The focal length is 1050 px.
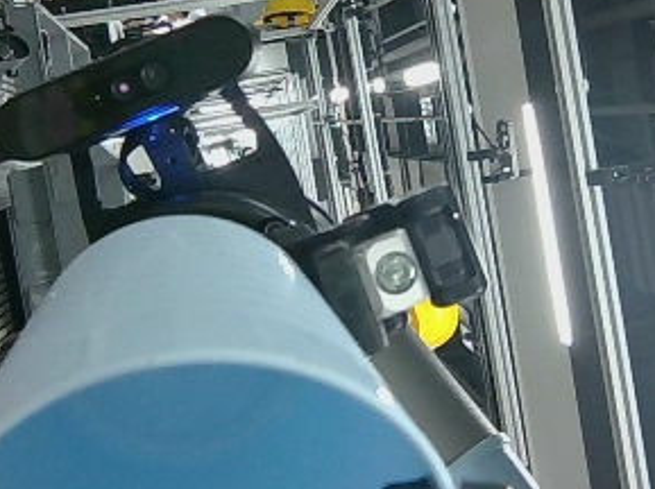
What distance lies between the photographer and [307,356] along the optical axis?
15.0 cm

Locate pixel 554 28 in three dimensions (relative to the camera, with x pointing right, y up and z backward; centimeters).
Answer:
(31.2, 29.8, -141.5)

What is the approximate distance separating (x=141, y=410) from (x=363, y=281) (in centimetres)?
5.7

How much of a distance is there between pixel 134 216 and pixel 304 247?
2.90 inches

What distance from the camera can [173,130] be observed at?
32.9cm

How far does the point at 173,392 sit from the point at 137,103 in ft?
0.389

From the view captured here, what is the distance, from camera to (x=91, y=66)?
32.1cm

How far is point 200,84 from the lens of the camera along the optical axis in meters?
0.317

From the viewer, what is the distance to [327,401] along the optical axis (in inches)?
8.55

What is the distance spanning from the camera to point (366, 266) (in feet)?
0.791

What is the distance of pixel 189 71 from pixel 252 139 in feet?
0.212

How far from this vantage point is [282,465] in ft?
0.723

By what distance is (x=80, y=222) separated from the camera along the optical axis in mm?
308

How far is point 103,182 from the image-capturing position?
0.316 m

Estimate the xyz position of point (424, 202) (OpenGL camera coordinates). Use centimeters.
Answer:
(2.4, 1.1, -26.1)

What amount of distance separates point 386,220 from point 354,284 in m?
0.021

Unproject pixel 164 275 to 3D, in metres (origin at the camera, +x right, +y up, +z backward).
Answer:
(-0.027, -0.005, -0.176)
